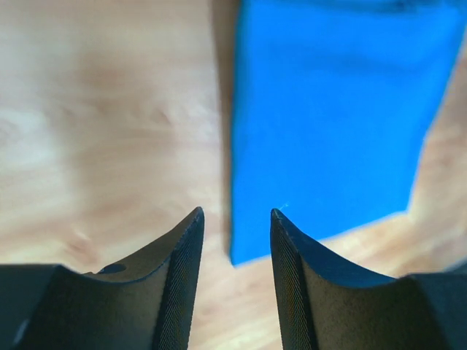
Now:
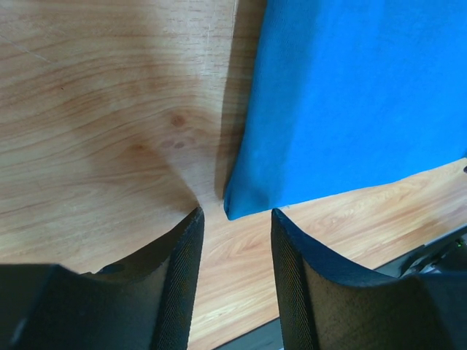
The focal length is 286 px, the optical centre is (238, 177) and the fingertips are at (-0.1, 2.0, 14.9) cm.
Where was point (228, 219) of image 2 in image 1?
[233, 267]
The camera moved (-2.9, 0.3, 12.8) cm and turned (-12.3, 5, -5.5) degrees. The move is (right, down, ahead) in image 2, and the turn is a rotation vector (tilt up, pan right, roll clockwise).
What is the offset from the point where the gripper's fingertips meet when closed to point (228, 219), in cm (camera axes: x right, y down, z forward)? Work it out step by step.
Same point in image 1: (233, 267)
Lens distortion: small
Without the rotation = (233, 267) rotated by (12.3, -5, 5.5) degrees = (203, 201)
Disparity in x = 203 - 228 = -25 px
Pixels from centre = 203 - 238 = -35 px
Depth = (focal length * move right - pixels from centre * move ahead) / disparity = (286 * (-2.9) - (-35) * 12.8) / (-25) = (-829.4 - (-448)) / (-25) = -381.4 / (-25) = 15.3 cm
Right of the camera = (x - centre x) * depth / focal length = (228 - 238) * 15.3 / 286 = -0.5 cm
Down from the camera = (y - centre y) * depth / focal length = (219 - 177) * 15.3 / 286 = 2.2 cm
Offset = (right, down, depth) - fingertips = (-0.5, 2.2, 15.3) - (-0.1, 2.0, 14.9) = (-0.4, 0.2, 0.4) cm
Is that point where the fingertips would close? yes
